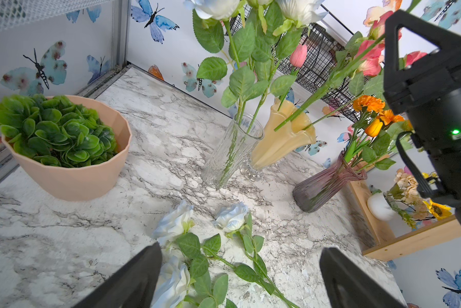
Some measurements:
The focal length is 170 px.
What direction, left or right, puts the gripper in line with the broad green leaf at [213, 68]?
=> left
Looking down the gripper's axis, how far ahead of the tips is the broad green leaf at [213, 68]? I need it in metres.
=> 0.243
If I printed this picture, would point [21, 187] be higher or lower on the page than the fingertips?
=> Higher
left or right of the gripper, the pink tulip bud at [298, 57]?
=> right
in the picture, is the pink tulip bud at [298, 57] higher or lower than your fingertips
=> Higher
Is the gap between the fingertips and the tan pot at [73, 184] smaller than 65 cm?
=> Yes
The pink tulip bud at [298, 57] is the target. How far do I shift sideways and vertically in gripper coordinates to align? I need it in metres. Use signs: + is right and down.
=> (0.134, -0.100)
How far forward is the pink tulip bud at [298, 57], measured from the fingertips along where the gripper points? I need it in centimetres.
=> 38.6
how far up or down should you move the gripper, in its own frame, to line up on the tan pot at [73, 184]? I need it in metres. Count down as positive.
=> 0.059
